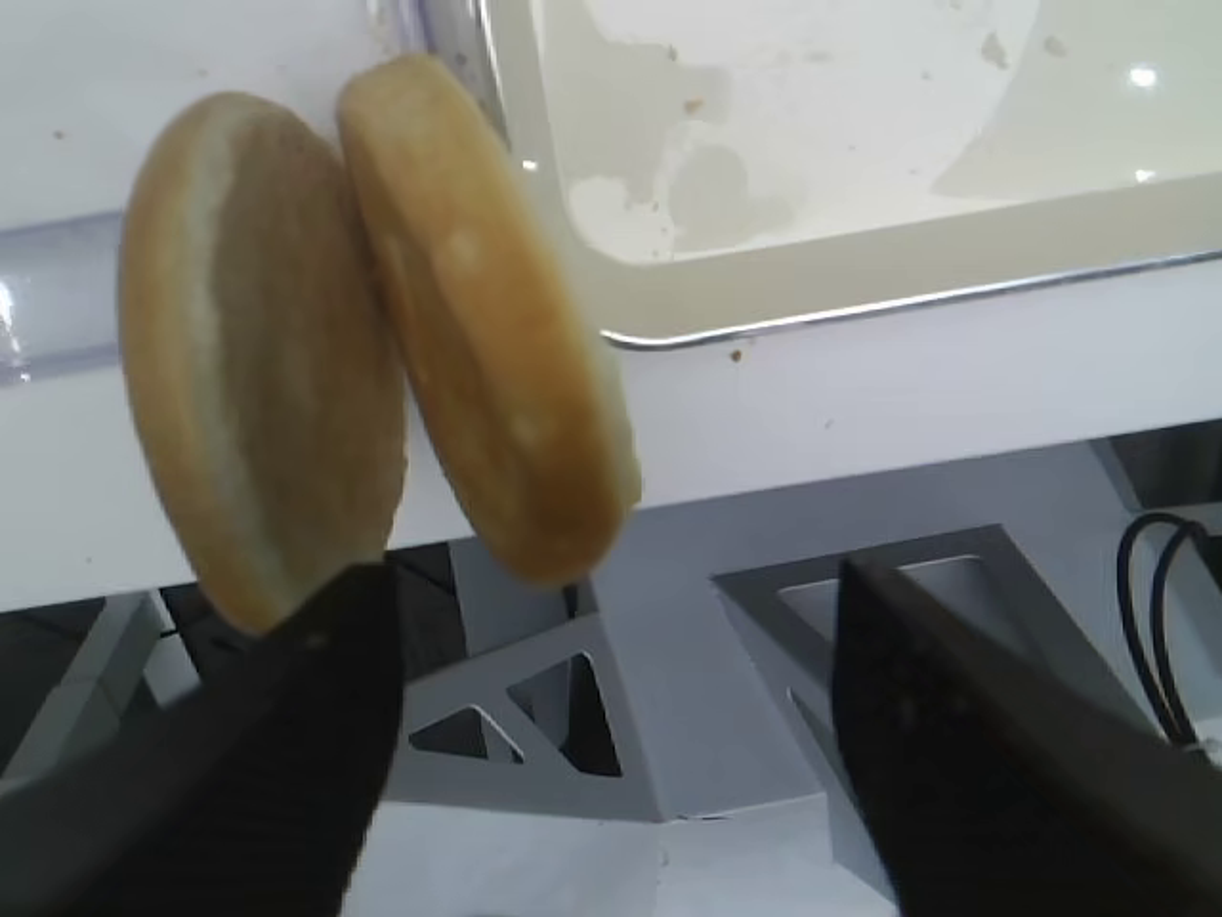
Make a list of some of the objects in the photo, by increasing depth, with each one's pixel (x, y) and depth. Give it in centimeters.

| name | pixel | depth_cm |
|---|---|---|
| clear plastic container | [96, 85] | 19.3 |
| beige tray | [1051, 142] | 21.6 |
| gray metal frame | [545, 784] | 36.7 |
| gray metal frame | [791, 654] | 41.8 |

